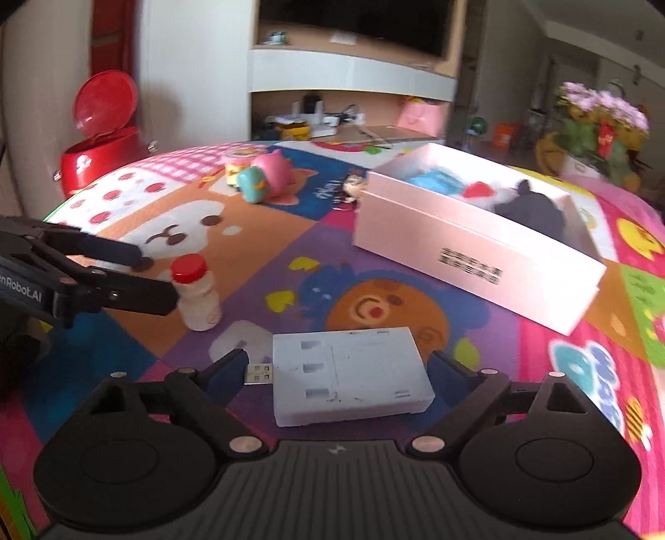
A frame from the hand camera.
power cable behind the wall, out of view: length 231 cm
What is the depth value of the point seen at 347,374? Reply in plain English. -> Approximately 12.6 cm.
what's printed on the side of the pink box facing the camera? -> small dark lettering or symbols
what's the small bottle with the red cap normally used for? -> It's normally used to hold small contents such as pills or a liquid.
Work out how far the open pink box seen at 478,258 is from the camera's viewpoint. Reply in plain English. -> Maybe 20.7 cm.
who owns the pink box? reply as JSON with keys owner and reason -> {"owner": null, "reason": "can't tell who owns it from the photo"}
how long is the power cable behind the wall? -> 231 cm
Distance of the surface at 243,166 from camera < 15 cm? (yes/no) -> No.
